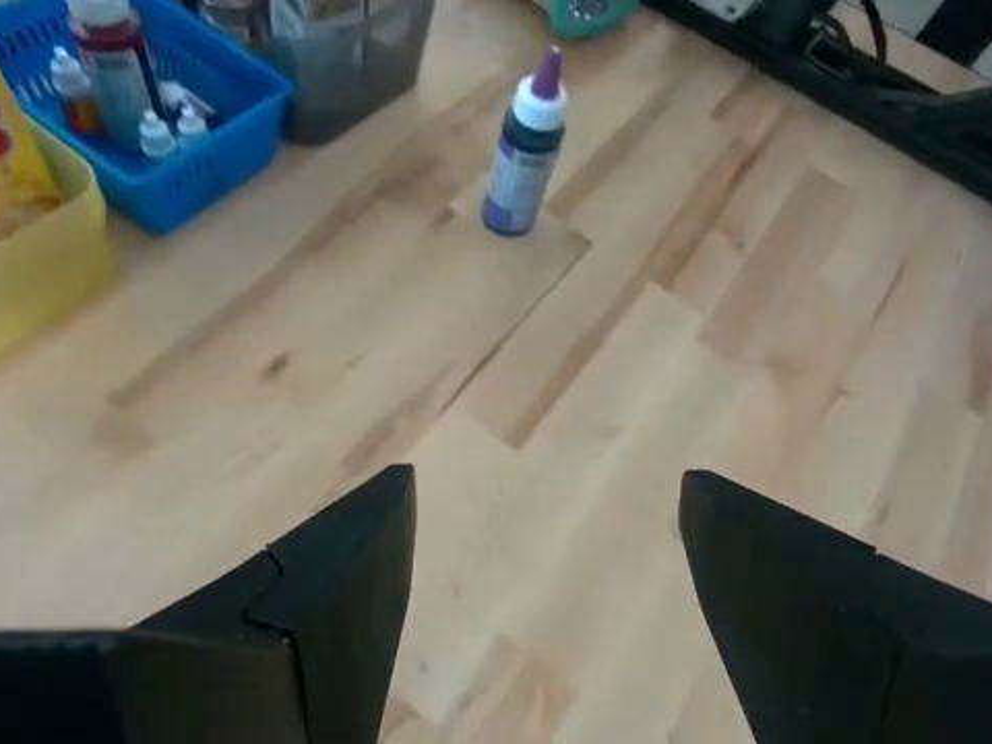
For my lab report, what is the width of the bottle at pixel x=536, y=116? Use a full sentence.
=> To grasp the bottle at pixel x=536, y=116, the gripper must open about 1.3 inches.
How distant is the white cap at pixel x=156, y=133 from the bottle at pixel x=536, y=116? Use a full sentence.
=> The distance from the bottle at pixel x=536, y=116 to the white cap at pixel x=156, y=133 is 8.1 inches.
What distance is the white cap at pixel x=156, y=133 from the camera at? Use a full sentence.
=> The camera is separated from the white cap at pixel x=156, y=133 by 14.2 inches.
